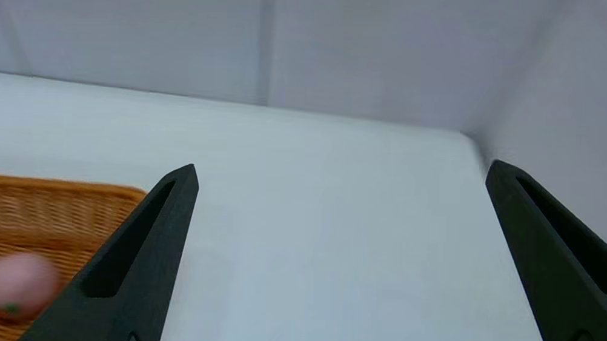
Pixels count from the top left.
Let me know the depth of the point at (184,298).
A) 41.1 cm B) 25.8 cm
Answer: A
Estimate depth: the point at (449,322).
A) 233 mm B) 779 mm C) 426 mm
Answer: C
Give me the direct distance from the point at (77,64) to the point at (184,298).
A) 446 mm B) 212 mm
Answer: A
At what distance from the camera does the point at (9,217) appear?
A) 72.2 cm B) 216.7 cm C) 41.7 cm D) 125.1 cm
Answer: C
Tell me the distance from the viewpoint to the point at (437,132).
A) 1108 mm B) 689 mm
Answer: B
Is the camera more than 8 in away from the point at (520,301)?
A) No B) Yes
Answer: B
